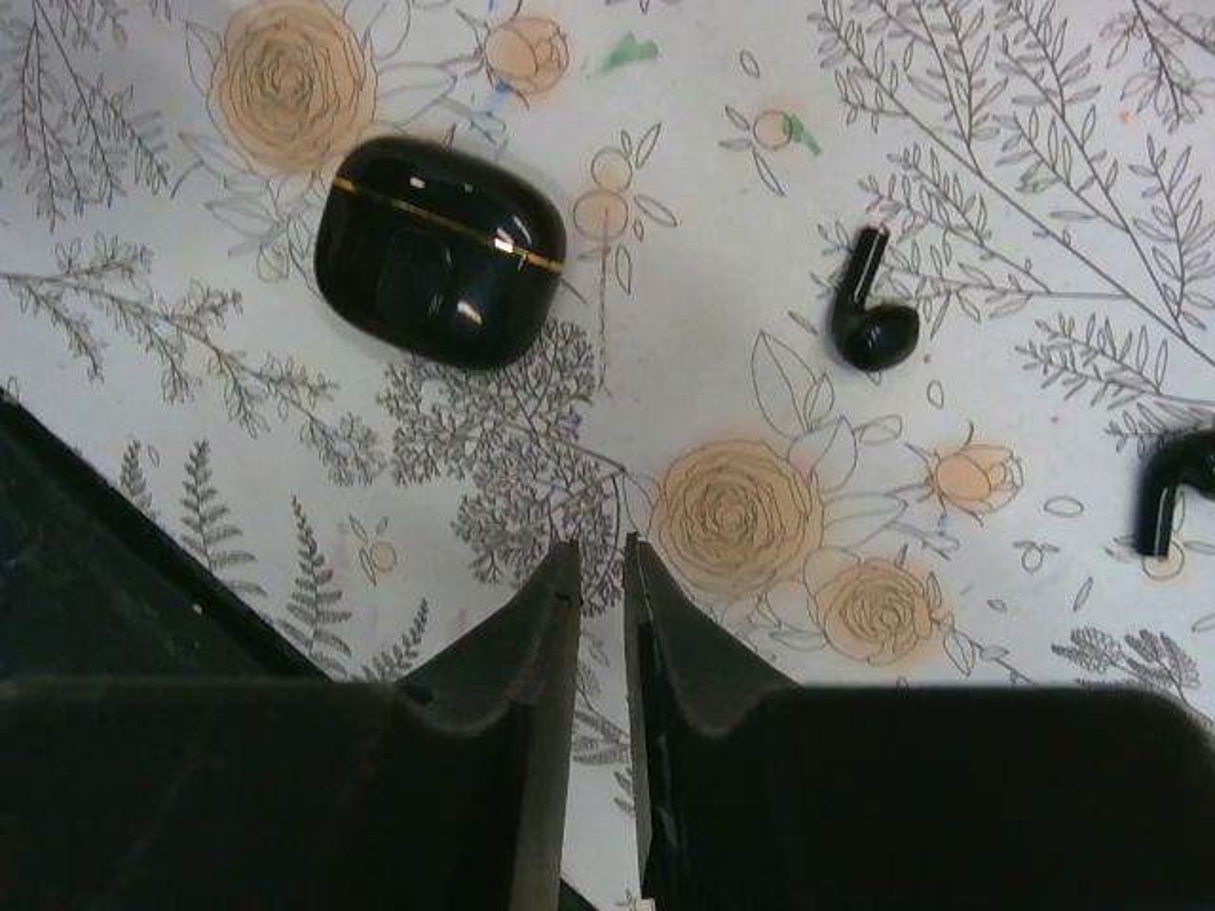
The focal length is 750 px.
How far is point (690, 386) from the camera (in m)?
0.176
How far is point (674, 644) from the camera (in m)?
0.092
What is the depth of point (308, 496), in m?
0.194
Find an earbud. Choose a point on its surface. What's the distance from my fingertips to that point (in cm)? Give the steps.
Where the fingertips would meet: pixel (601, 559), depth ≈ 14.9 cm
Earbud: pixel (876, 336), depth ≈ 15.7 cm
Forward = object depth - fingertip depth = 15.7 - 14.9 = 0.8 cm
Right of the fingertips ≈ 5.8 cm
Down from the fingertips ≈ -4.6 cm
Total distance = √(forward² + right² + down²) = √(0.8² + 5.8² + (-4.6)²) = 7.4 cm
